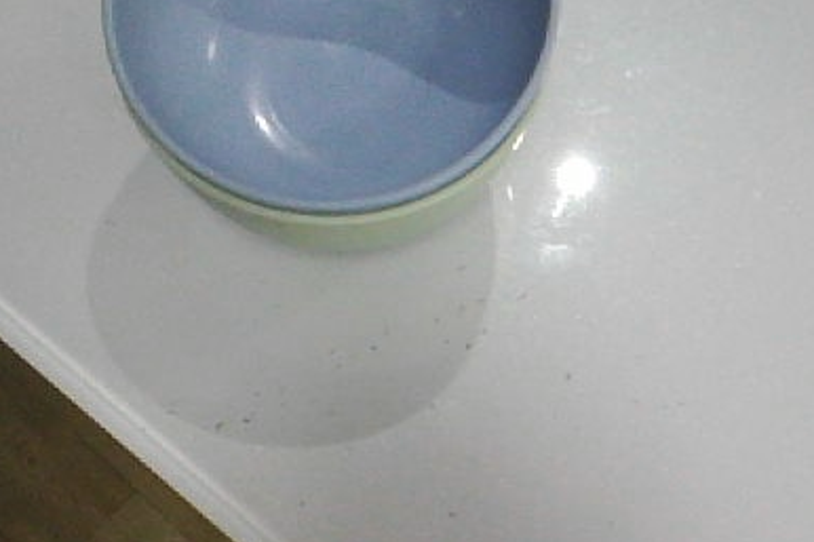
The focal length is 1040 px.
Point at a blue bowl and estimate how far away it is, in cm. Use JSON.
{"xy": [332, 55], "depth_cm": 36.6}
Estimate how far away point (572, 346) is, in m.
0.351
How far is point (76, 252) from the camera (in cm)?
35.9
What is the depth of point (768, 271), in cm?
36.3
